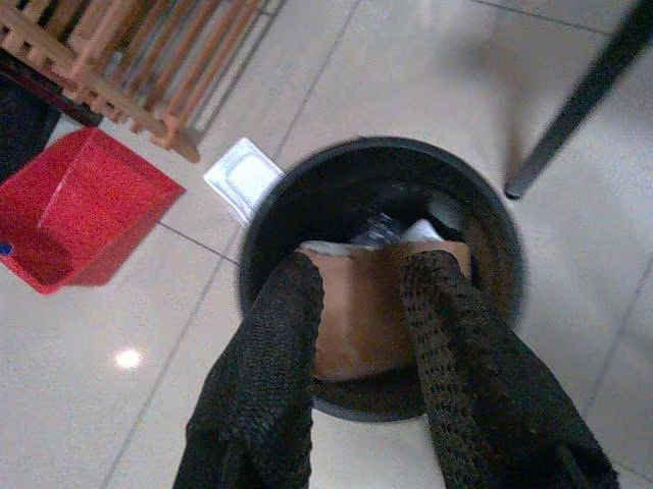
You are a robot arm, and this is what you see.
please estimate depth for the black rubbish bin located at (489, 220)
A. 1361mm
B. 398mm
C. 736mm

B.

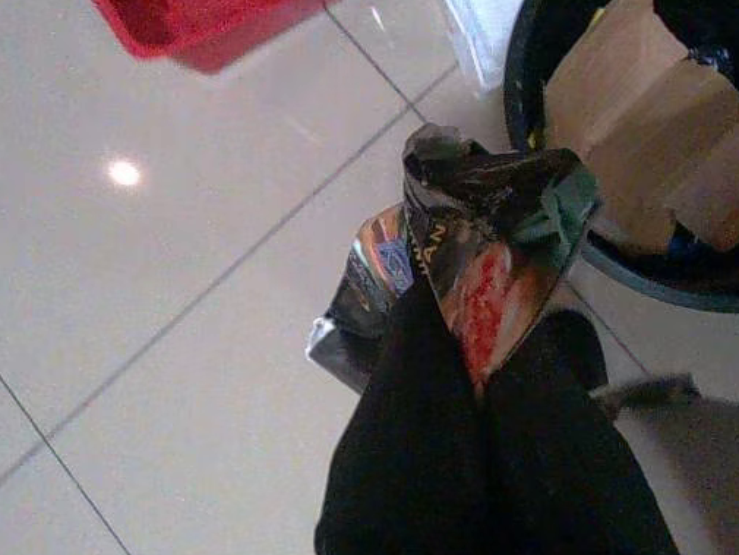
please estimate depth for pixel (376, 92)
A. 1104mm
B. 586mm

B.

